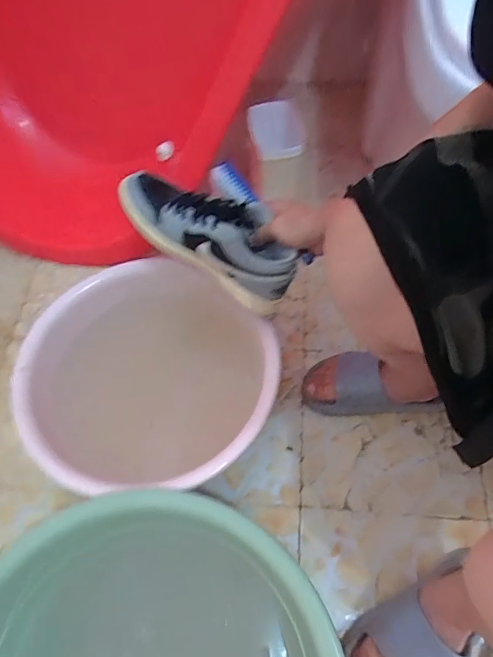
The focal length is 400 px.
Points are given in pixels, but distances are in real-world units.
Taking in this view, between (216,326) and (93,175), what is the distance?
495 millimetres

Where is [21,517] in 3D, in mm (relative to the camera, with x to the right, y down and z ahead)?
(-364, 311, 602)

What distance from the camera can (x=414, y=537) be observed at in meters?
0.558

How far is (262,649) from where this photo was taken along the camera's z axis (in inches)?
18.23

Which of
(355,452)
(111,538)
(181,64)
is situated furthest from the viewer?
(181,64)

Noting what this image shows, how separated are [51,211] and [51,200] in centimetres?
7.3

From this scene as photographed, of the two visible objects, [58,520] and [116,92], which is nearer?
[58,520]

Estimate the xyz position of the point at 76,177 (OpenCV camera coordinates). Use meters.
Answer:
(-0.377, -0.318, 0.966)

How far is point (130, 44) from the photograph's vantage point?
0.653 metres

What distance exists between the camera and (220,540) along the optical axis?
1.752 ft

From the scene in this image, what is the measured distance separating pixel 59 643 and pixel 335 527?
41.0 centimetres

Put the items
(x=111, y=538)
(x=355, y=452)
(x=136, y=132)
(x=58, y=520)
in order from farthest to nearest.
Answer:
(x=136, y=132)
(x=355, y=452)
(x=111, y=538)
(x=58, y=520)

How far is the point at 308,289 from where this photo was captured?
83.0 centimetres

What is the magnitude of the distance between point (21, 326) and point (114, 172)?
43.2cm

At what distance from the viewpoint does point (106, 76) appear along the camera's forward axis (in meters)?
0.725

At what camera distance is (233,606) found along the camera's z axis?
1.634ft

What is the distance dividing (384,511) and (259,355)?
14.93 inches

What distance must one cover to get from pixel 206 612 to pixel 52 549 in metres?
0.225

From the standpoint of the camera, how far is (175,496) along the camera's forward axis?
47.7 cm

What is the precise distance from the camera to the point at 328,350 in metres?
0.758

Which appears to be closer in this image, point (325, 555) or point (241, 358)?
point (325, 555)

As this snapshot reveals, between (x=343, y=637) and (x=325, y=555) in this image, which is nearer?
(x=343, y=637)

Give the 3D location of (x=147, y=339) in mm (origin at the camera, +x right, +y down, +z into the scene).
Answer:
(-184, 31, 746)
